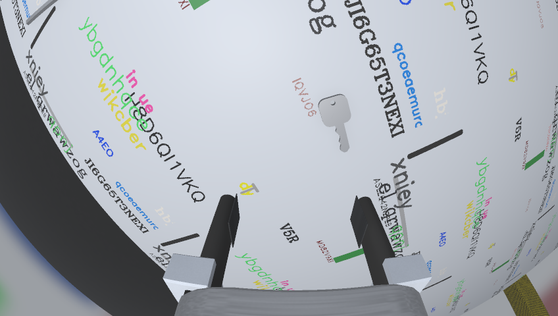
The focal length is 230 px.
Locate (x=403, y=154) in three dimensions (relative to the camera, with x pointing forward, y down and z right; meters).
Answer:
(0.196, -0.003, 0.115)

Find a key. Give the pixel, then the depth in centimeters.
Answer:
(336, 116), 17.9 centimeters

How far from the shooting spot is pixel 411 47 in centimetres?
15.1

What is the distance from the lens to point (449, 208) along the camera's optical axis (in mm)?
229

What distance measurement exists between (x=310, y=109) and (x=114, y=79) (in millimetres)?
177

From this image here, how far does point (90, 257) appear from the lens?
5.997 feet

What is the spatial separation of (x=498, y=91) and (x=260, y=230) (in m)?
0.297

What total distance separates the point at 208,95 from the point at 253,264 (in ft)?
0.699

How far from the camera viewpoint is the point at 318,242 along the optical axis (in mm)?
253

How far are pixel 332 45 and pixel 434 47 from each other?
8.9 cm

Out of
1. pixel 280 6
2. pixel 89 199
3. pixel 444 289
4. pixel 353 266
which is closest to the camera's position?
pixel 280 6

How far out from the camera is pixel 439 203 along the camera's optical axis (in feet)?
0.737

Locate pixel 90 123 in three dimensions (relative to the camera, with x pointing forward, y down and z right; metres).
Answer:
(0.188, -0.036, -0.197)

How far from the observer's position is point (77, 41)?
14.6cm

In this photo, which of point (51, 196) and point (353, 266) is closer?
point (353, 266)

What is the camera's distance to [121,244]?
1618 mm

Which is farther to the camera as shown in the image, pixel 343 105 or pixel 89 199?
pixel 89 199

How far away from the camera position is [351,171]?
0.206 metres
